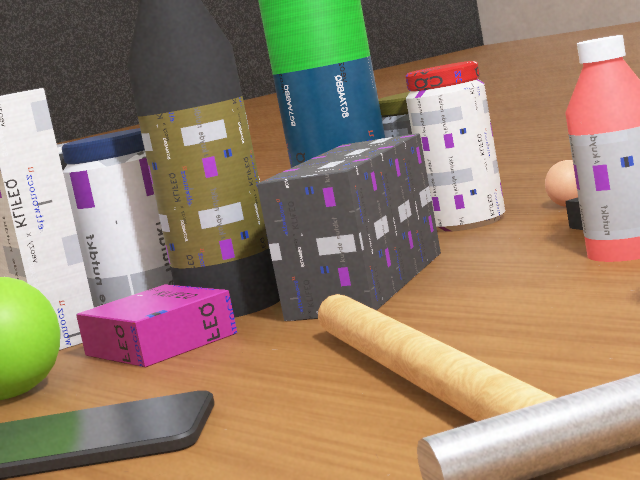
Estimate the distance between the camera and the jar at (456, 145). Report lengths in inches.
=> Approx. 38.9 inches.
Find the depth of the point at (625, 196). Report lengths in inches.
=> Approx. 30.8 inches.
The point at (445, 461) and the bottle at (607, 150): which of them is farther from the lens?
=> The bottle at (607, 150).
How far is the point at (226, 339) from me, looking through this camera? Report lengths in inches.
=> Approx. 31.0 inches.
